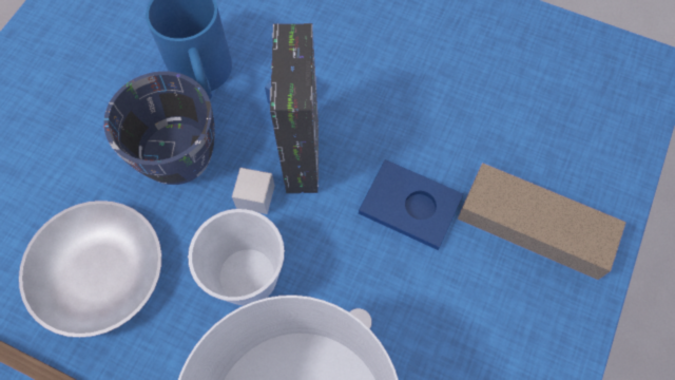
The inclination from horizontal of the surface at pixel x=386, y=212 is 0 degrees.
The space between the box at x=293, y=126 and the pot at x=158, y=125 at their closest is 7 centimetres.
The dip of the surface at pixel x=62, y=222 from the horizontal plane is 51 degrees.
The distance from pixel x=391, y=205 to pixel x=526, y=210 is 13 centimetres.
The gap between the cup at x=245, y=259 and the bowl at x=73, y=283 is 5 centimetres.
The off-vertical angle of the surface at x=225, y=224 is 10 degrees.
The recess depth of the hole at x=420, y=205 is 1 centimetre.
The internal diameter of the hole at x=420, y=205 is 3 centimetres.
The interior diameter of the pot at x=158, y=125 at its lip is 10 centimetres.
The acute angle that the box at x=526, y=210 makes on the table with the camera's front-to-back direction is 64 degrees.
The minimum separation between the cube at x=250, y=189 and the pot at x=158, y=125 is 4 centimetres.
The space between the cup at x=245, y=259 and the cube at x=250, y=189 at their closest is 3 centimetres.
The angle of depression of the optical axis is 67 degrees.
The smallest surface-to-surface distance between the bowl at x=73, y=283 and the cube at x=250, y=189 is 8 centimetres.
